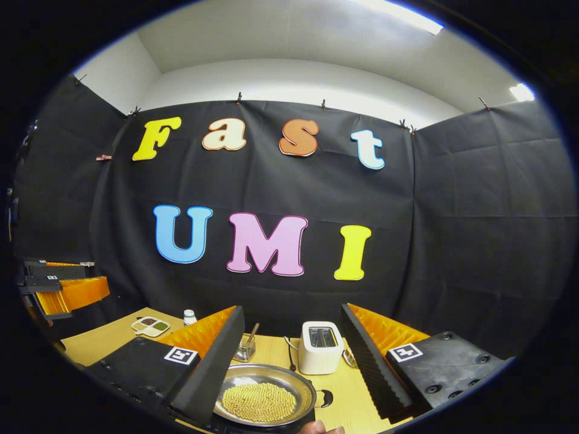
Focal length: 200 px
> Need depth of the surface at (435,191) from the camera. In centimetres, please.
88 cm
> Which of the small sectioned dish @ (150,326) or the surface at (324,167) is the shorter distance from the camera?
the small sectioned dish @ (150,326)
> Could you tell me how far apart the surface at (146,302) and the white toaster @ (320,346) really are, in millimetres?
1002 mm
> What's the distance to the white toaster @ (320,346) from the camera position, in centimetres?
45 cm
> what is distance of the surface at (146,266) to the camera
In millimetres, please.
820 mm
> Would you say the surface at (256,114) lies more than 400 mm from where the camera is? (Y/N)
Y
